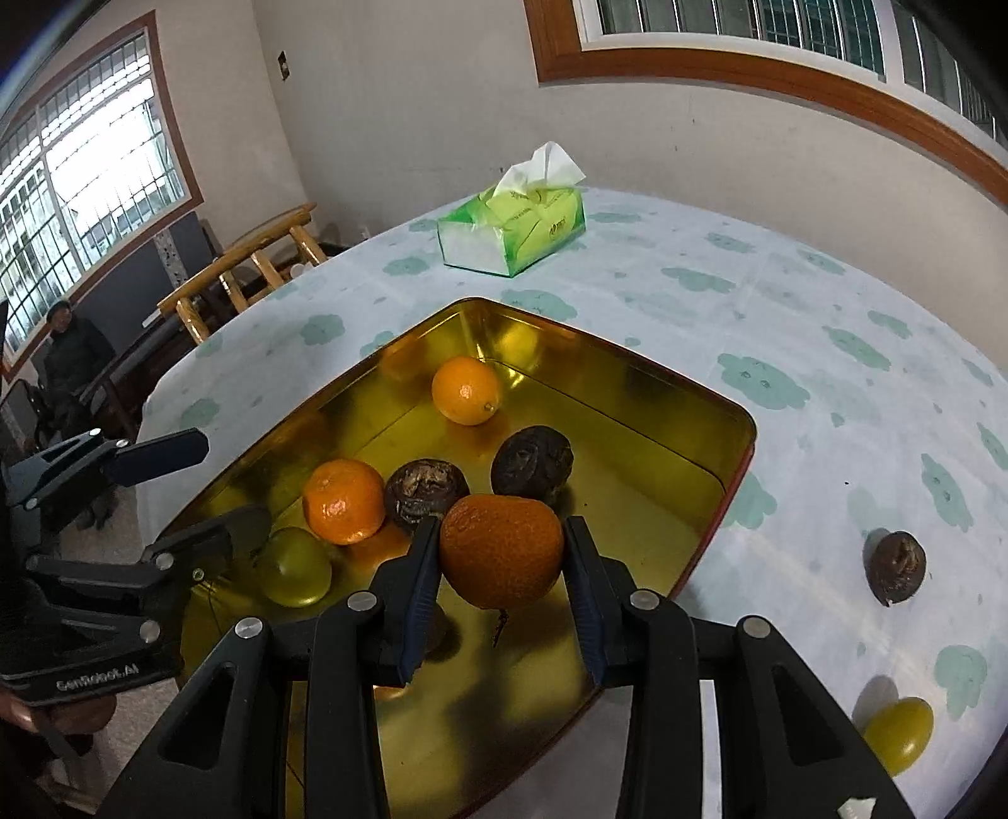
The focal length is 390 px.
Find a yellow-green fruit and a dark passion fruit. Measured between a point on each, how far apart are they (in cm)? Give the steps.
Yellow-green fruit: at (292, 564), depth ≈ 14.1 cm
Dark passion fruit: at (533, 462), depth ≈ 16.0 cm
Offset across the image ≈ 11.2 cm
Depth offset = 16.0 − 14.1 = 1.9 cm
Straight-line distance = √(offset across the image² + depth offset²) = √(11.2² + 1.9²) = 11.4 cm
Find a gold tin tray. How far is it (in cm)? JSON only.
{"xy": [663, 450], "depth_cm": 18.3}
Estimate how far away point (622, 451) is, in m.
0.187
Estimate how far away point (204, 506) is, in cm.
15.0
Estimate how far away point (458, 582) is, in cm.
10.4
